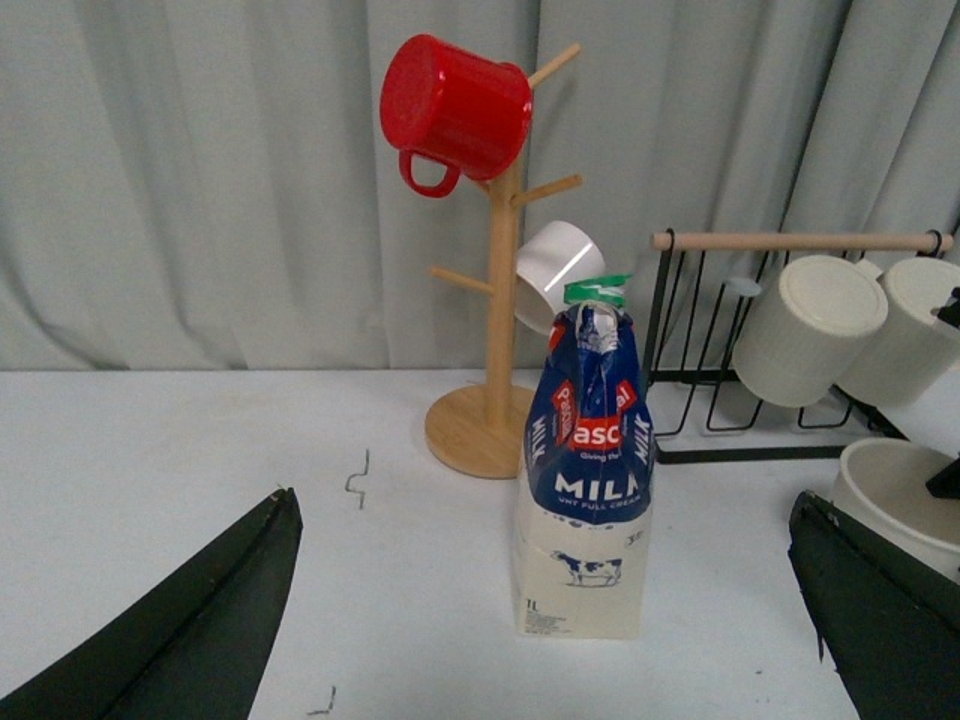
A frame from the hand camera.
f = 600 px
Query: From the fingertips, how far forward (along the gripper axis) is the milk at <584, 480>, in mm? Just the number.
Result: 139
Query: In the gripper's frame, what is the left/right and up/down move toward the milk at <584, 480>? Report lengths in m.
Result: 0.040 right; 0.116 down
